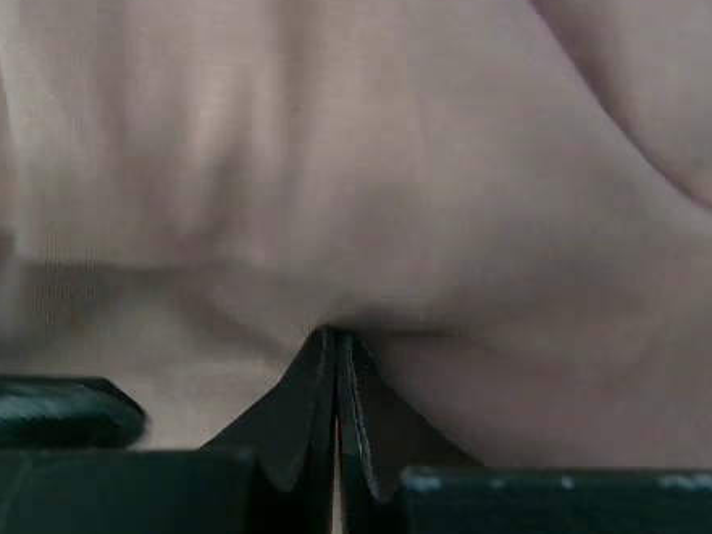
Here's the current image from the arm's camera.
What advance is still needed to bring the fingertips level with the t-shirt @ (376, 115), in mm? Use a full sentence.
Only counting the approach direction, the t-shirt @ (376, 115) is forward of the fingertip plane by 17mm.

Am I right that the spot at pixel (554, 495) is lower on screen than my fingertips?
Yes.

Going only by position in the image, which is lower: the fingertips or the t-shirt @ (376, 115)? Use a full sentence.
In the image, the fingertips appear lower than the t-shirt @ (376, 115).

